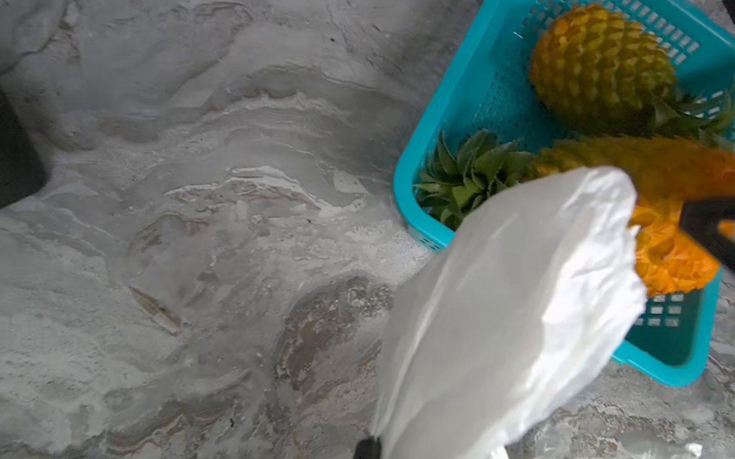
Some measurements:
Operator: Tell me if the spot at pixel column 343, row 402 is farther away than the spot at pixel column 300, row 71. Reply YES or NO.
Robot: NO.
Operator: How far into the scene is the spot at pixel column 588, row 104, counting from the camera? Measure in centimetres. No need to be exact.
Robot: 35
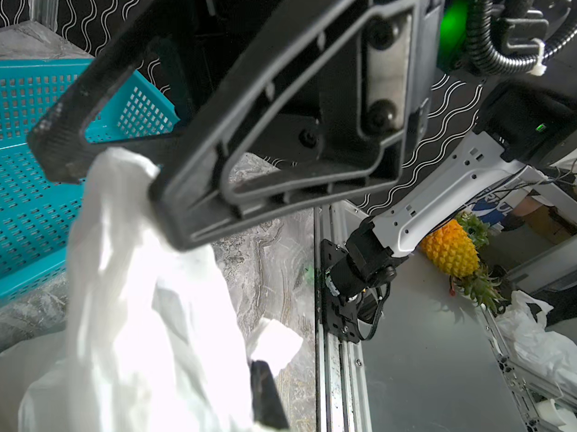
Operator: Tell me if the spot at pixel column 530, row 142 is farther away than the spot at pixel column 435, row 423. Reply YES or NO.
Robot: NO.
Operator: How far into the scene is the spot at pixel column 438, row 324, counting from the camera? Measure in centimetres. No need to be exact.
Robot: 74
